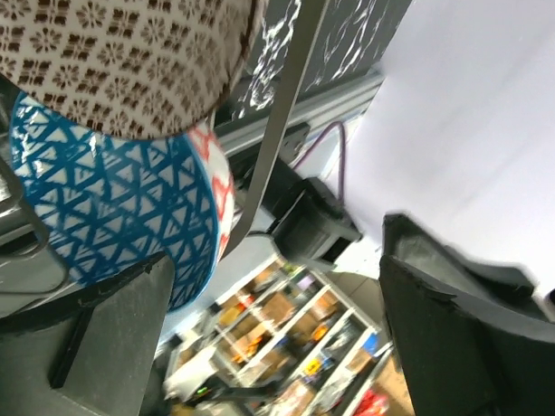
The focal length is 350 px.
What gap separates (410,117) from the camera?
0.61 metres

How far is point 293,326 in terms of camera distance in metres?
3.17

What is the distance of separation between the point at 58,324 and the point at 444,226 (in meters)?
0.70

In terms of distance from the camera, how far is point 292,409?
8.925ft

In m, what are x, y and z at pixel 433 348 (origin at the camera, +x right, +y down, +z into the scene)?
(0.043, 0.039, 0.097)

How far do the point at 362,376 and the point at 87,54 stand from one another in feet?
10.46

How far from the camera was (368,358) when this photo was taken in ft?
9.60

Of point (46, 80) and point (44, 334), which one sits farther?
point (46, 80)

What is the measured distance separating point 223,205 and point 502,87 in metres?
0.52

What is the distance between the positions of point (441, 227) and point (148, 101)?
670mm

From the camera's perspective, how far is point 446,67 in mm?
528

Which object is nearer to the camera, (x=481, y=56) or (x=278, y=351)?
(x=481, y=56)

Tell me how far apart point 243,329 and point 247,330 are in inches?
1.66

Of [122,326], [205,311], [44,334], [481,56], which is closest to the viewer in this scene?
[44,334]

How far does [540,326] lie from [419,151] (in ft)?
1.99

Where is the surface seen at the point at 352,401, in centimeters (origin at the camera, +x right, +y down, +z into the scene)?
(59.0, 151.8, 273.9)

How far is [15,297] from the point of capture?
11.26 inches

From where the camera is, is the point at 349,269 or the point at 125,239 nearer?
the point at 125,239

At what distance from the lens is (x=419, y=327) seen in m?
0.11

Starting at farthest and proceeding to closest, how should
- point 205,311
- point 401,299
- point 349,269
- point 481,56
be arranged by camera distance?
point 205,311, point 481,56, point 349,269, point 401,299

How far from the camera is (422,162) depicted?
63.3cm

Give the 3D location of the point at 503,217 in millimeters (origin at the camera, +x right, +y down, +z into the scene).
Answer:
(382, 16, 586)

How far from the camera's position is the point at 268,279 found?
3.36 meters
